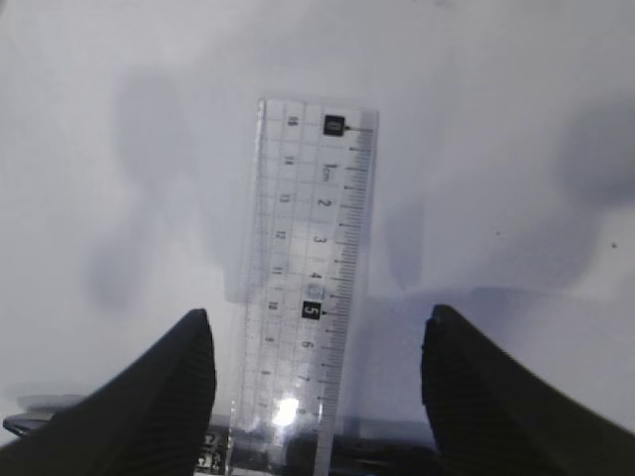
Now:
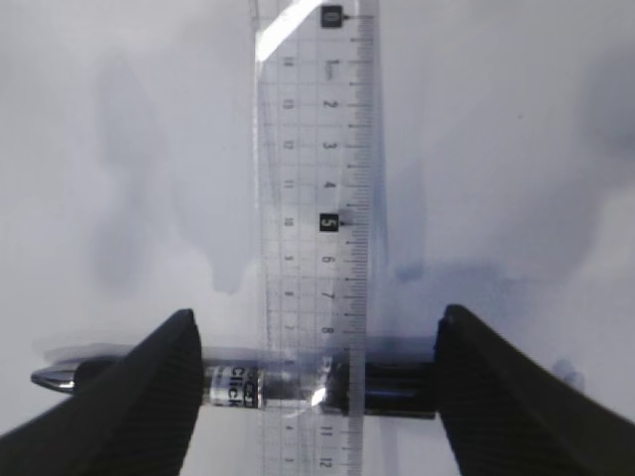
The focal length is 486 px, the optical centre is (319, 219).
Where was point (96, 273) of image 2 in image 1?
[79, 329]
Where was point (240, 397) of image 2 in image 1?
[208, 464]
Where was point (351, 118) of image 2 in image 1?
[342, 218]
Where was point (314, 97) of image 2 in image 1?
[309, 195]
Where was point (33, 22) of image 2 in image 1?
[46, 93]
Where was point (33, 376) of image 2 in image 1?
[5, 421]
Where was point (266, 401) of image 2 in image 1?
[233, 469]
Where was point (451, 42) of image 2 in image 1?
[442, 161]
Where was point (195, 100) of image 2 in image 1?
[197, 183]
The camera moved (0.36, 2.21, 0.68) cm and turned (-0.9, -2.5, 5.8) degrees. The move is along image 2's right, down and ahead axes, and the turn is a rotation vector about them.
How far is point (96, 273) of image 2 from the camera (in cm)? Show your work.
In image 1: (79, 329)
Lens distortion: small
Without the rotation = (79, 329) rotated by (0.9, 2.5, -5.8) degrees = (117, 341)
Disparity in y = 341 - 273 = 68 px
Pixels from centre = 341 - 219 = 122 px
Depth = (focal length * move down - pixels from centre * move ahead) / disparity = (486 * 2.21 - 122 * 0.68) / 68 = (1074.06 - 82.96) / 68 = 991.1 / 68 = 14.6 cm
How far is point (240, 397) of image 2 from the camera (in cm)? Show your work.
In image 1: (208, 464)
Lens distortion: small
Without the rotation = (208, 464) rotated by (0.9, 2.5, -5.8) degrees = (255, 461)
Disparity in y = 461 - 397 = 64 px
Pixels from centre = 461 - 219 = 242 px
Depth = (focal length * move down - pixels from centre * move ahead) / disparity = (486 * 2.21 - 242 * 0.68) / 64 = (1074.06 - 164.56) / 64 = 909.5 / 64 = 14.2 cm
